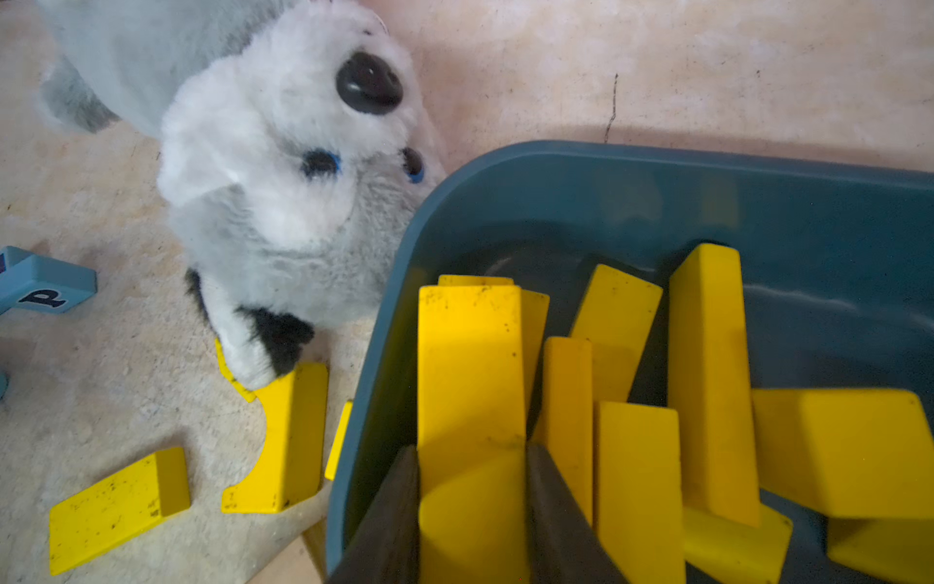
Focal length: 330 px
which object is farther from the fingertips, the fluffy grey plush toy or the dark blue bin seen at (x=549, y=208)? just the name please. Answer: fluffy grey plush toy
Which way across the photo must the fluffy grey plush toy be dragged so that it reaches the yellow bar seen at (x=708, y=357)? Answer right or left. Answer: right
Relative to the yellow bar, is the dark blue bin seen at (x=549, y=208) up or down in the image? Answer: up
